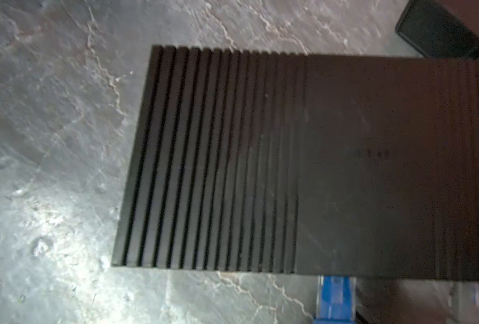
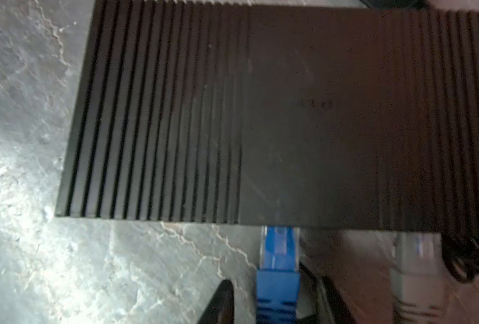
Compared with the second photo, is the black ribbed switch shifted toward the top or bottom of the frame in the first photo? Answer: bottom
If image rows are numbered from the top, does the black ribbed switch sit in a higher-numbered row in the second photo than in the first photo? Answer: no
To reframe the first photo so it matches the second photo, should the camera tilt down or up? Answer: down
